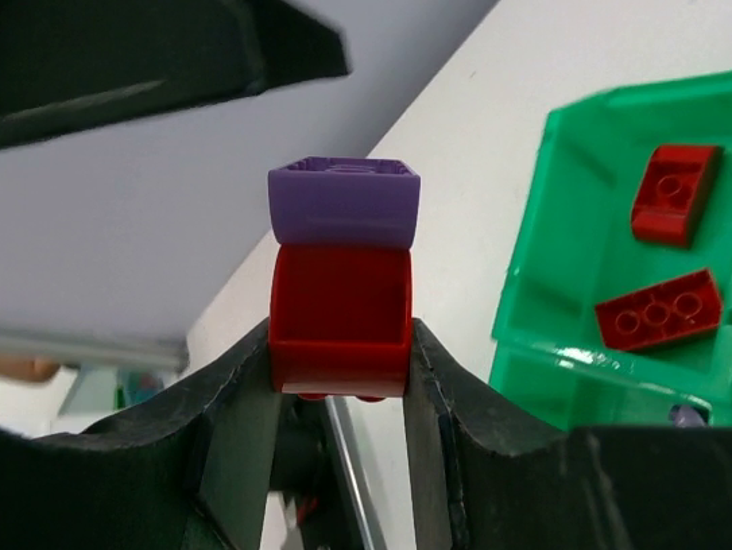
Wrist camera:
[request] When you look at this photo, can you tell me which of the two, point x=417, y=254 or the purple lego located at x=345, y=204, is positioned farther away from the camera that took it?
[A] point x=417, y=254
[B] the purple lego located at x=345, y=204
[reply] [A]
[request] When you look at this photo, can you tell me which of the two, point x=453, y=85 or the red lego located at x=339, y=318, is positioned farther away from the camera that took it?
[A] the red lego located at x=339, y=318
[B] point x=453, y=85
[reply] [B]
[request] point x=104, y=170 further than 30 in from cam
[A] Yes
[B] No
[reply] [B]
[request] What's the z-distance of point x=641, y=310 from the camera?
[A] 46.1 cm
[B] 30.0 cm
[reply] [B]
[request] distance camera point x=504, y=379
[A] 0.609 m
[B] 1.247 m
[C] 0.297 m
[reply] [C]
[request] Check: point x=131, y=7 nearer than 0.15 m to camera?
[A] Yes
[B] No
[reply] [A]
